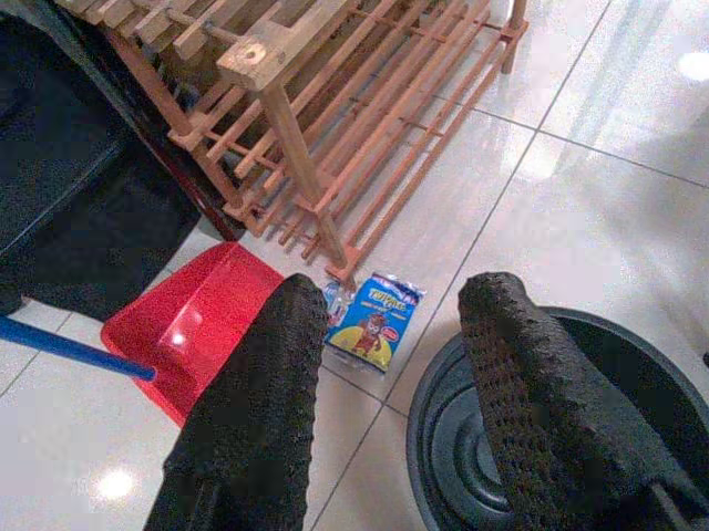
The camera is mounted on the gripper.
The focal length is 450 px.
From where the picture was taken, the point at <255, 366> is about 70 mm away.
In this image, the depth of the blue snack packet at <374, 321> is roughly 702 mm.
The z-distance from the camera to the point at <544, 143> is 828 mm.
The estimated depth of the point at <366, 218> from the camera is 708 mm.
